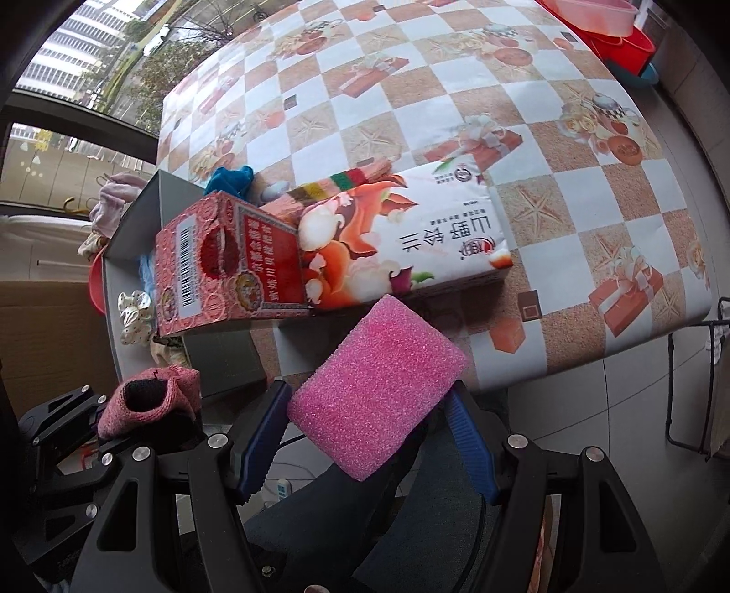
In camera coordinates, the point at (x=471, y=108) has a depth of 22.6 cm.
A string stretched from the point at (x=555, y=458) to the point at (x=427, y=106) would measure 32.0 cm.
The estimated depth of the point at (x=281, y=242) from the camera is 19.3 cm.
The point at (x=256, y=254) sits 16.3 cm from the camera.
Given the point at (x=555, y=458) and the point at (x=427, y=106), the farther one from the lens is the point at (x=427, y=106).
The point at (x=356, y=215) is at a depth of 19.8 cm.
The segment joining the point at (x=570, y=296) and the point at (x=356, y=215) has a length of 19.6 cm.
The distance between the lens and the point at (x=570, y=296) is 20.2 cm.
